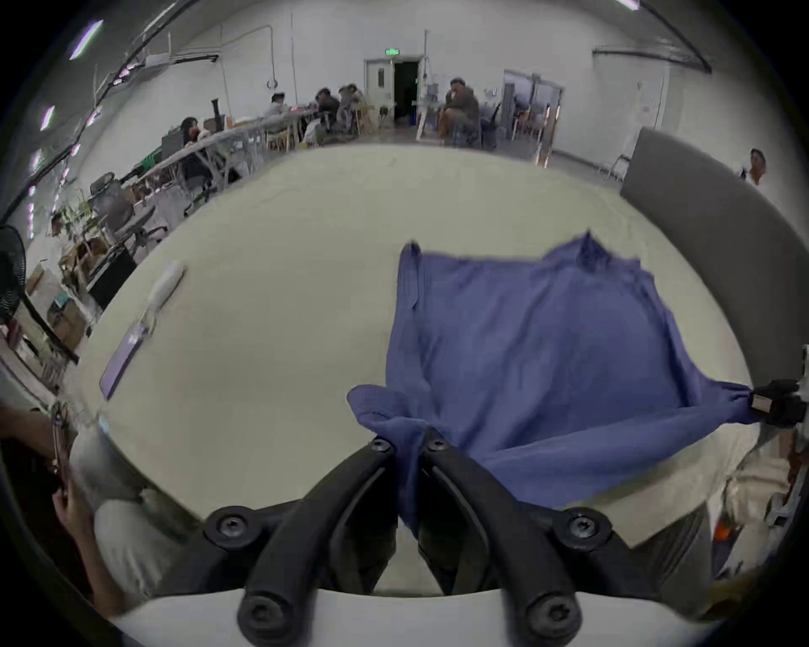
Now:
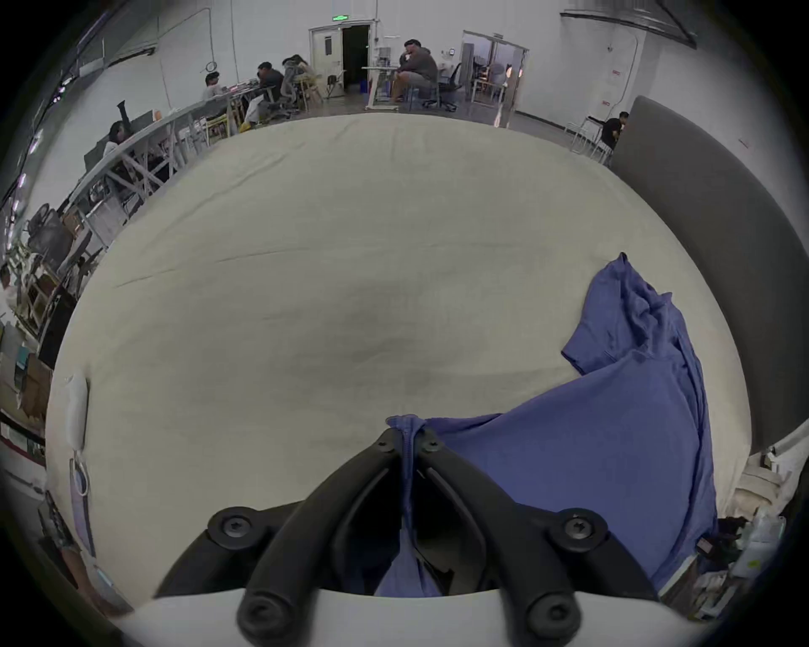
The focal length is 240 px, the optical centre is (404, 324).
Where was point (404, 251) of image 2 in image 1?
[435, 221]
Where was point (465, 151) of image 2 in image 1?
[487, 174]
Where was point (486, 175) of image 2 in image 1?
[499, 189]
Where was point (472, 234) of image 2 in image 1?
[479, 216]
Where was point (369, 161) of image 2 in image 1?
[417, 176]
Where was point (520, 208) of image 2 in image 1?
[517, 208]
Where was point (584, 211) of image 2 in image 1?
[574, 215]
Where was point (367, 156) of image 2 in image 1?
[416, 173]
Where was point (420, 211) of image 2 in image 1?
[448, 203]
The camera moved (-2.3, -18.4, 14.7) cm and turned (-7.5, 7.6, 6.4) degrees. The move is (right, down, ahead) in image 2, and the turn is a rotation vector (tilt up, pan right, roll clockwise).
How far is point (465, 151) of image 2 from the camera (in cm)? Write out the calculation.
Match in image 1: (487, 174)
Lens distortion: too large to triangulate
Depth by eye ~ 49.3 cm
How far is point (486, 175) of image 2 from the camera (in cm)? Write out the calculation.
Match in image 1: (499, 189)
Lens distortion: too large to triangulate
Depth by eye ~ 41.9 cm
